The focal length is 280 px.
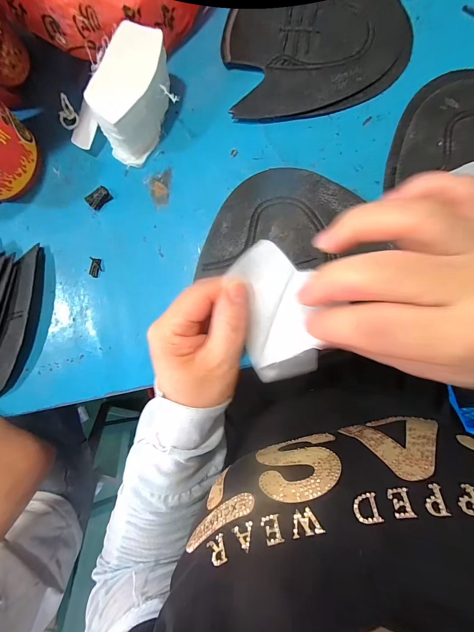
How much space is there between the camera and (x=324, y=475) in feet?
0.58

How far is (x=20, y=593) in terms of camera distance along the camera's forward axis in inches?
15.53

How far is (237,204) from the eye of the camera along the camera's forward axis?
0.920ft

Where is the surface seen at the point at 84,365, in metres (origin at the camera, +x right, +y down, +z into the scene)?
(-0.175, 0.057, 0.325)

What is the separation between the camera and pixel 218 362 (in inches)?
7.10

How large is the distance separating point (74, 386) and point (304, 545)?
0.933ft

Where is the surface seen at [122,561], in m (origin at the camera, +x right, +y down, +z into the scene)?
(-0.099, 0.211, 0.243)

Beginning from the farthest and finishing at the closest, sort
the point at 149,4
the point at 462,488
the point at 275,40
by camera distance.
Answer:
the point at 275,40 → the point at 149,4 → the point at 462,488

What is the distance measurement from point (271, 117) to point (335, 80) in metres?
0.07

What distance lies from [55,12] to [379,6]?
334 millimetres

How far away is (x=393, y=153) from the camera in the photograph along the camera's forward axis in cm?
29.2

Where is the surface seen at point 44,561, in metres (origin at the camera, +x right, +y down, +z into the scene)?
(-0.289, 0.368, 0.424)

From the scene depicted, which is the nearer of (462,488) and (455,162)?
(462,488)

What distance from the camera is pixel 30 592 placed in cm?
39.2

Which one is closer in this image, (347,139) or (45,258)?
(347,139)

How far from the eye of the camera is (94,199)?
1.070 ft

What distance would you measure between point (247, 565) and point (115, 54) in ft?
1.41

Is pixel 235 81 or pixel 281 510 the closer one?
pixel 281 510

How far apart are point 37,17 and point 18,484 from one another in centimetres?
47.5

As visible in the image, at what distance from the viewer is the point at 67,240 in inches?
13.24

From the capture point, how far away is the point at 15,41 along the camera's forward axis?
1.077 ft

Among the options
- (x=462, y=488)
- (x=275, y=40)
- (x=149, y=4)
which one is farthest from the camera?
(x=275, y=40)

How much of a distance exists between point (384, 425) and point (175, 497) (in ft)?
0.56
